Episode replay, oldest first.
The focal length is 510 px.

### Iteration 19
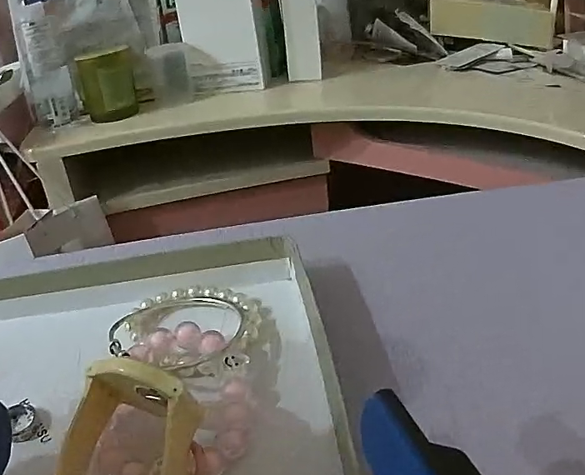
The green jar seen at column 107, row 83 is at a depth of 62.4 cm.
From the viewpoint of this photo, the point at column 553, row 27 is 74.8 cm away.

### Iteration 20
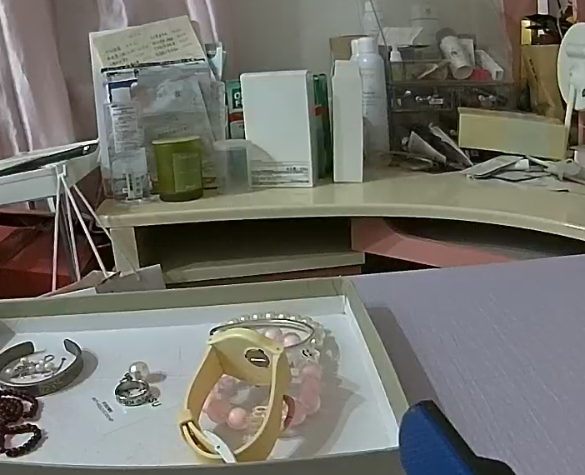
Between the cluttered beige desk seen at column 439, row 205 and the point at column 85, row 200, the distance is 50.5 cm.
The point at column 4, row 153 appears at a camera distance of 102.0 cm.

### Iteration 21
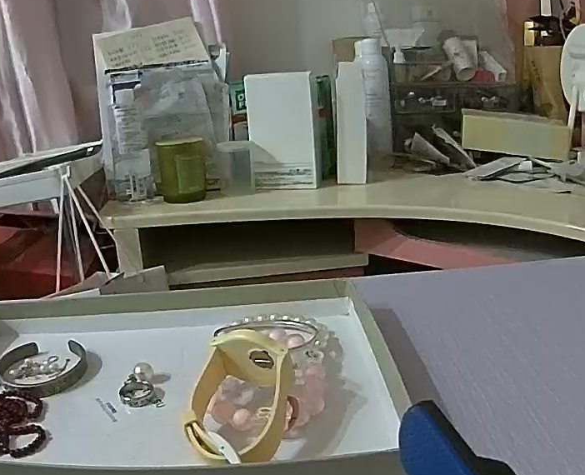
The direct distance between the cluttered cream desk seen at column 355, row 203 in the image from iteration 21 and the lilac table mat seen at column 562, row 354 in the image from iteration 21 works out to 46.4 cm.
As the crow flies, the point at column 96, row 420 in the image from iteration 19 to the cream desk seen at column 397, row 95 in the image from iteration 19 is 56.5 cm.

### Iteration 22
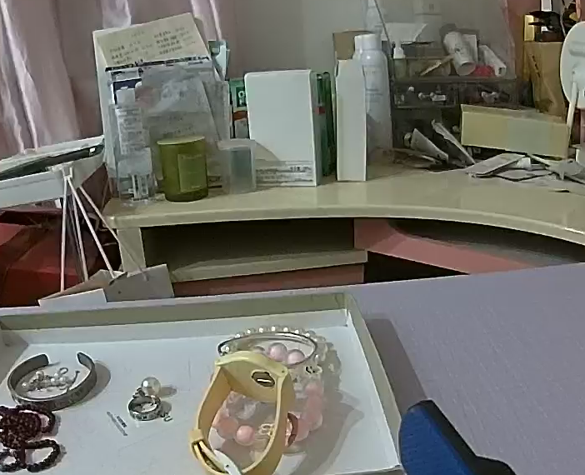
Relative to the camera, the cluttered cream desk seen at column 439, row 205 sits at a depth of 73.3 cm.
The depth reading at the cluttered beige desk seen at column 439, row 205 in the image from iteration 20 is 71.7 cm.
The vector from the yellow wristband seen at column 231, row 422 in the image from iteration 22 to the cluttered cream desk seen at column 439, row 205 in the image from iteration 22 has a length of 53.7 cm.
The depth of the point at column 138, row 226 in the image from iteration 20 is 72.4 cm.
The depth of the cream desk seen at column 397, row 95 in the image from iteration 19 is 64.2 cm.
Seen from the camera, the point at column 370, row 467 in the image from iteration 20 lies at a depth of 20.7 cm.
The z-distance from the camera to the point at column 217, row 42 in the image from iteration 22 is 89.5 cm.
